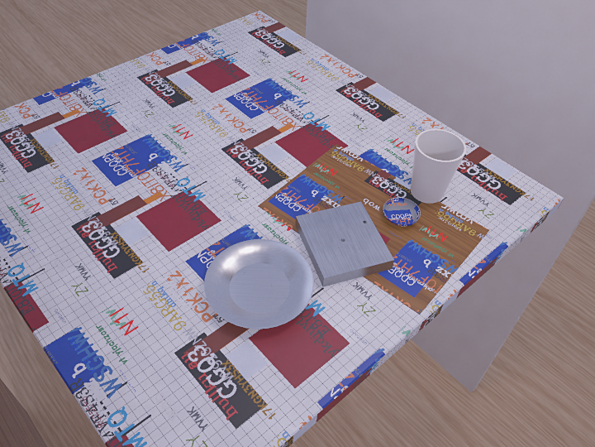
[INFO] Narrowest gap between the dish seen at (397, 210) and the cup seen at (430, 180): 0.7 in
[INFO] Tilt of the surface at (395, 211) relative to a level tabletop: 0°
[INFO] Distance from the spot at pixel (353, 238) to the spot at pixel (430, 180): 6.1 in
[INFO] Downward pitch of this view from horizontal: 48°
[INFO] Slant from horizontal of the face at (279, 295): 0°
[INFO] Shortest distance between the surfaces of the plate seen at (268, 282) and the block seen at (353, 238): 0.4 in
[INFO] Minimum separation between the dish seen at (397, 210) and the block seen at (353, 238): 1.1 in
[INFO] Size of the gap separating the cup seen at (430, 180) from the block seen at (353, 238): 3.6 in
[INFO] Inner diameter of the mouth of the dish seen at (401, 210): 2.2 in
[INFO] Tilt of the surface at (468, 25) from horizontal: 90°
